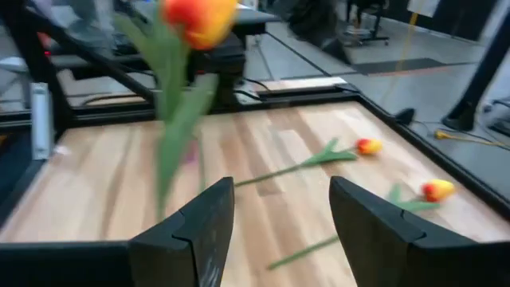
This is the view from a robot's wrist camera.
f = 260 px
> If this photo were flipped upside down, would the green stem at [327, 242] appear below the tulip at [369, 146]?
No.
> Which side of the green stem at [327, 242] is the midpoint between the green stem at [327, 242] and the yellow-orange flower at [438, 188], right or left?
Right.
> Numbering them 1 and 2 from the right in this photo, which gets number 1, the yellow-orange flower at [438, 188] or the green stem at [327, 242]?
The yellow-orange flower.
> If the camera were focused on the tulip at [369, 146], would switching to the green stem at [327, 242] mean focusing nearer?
Yes.
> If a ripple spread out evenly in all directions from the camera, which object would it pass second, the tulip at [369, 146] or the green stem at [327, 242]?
The tulip.
